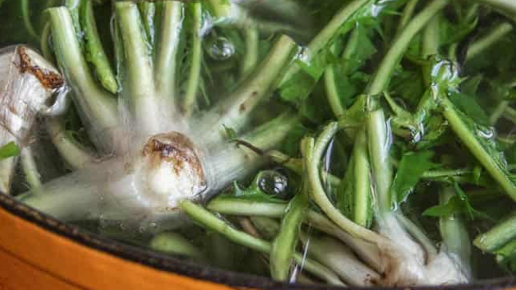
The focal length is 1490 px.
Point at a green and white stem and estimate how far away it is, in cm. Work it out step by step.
Position in the image: (164, 126)
Endpoints: (76, 219), (281, 37)
Span in the image = √((281 - 76)² + (219 - 37)²) = 274 px
Physical span ≈ 8.9 cm
Distance = focal length · physical span / span in the image = 1490 · 8.9 / 274 = 48.4 cm
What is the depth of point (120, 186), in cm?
47.1
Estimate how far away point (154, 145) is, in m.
0.471
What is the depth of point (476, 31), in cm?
50.5
